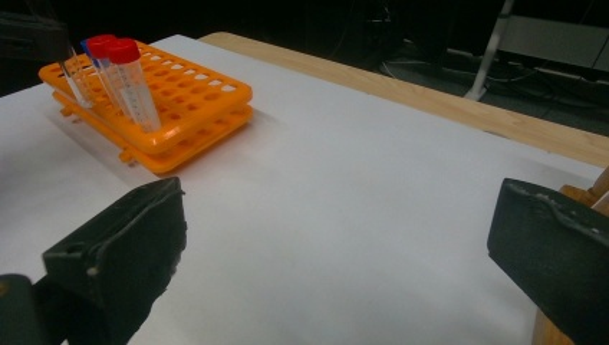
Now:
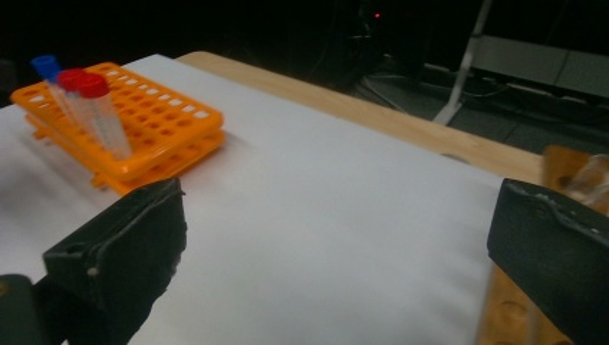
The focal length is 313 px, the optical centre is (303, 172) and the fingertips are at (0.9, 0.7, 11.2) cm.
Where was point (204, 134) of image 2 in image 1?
[232, 108]
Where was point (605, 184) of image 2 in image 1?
out of view
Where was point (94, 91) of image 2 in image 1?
[124, 55]
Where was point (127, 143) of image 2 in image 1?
[156, 114]
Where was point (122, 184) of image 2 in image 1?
[150, 158]
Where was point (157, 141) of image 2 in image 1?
[184, 115]
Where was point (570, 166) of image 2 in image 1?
out of view
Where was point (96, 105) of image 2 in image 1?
[126, 72]
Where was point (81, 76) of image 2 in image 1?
[110, 41]
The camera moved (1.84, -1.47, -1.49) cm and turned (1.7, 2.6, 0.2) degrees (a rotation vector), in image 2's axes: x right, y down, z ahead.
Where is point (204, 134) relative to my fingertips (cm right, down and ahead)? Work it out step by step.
Same point in image 1: (232, 108)
Lens distortion: small
With the camera's turn undone = (232, 108) rotated by (-1.7, -2.6, -0.2) degrees = (217, 117)
Shift in y = 117 - 134 = -17 px
Pixels from centre = 117 - 172 = -55 px
Depth = (focal length * move down - pixels from centre * move ahead) / shift = (313 * (-1.47) - (-55) * (-1.49)) / (-17) = (-460.11 - 81.95) / (-17) = -542.06 / (-17) = 31.9 cm
Right of the camera = (x - centre x) * depth / focal length = (204 - 303) * 31.9 / 313 = -10.1 cm
Down from the camera = (y - centre y) * depth / focal length = (134 - 172) * 31.9 / 313 = -3.9 cm
Offset = (right, down, depth) - fingertips = (-10.1, -3.9, 31.9) - (0.9, 0.7, 11.2) = (-11.0, -4.6, 20.7) cm
Is that point where the fingertips would close? no
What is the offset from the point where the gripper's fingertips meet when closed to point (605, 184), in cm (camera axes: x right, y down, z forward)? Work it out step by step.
Same point in image 1: out of view, so can't triangulate
Estimated depth: about 17.4 cm
Right of the camera = (x - centre x) * depth / focal length = (605 - 303) * 17.4 / 313 = 16.8 cm
Down from the camera = (y - centre y) * depth / focal length = (184 - 172) * 17.4 / 313 = 0.7 cm
Offset = (right, down, depth) - fingertips = (16.8, 0.7, 17.4) - (0.9, 0.7, 11.2) = (15.9, 0.0, 6.2) cm
Is that point where the fingertips would close? no
